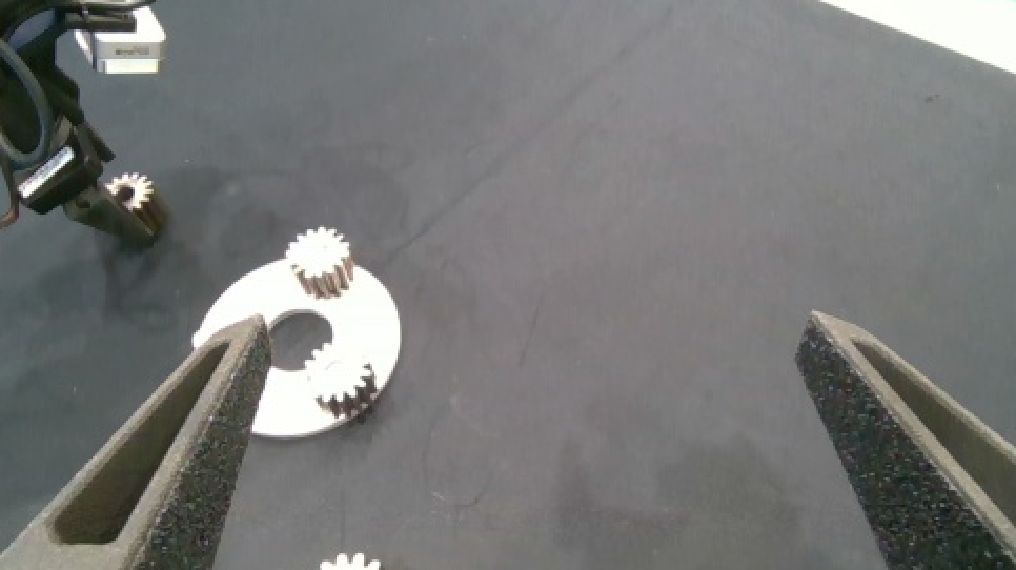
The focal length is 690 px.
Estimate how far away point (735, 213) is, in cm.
50.0
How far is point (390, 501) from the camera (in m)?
0.409
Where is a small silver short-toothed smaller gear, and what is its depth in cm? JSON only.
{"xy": [320, 259], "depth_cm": 45.9}
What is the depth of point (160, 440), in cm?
9.5
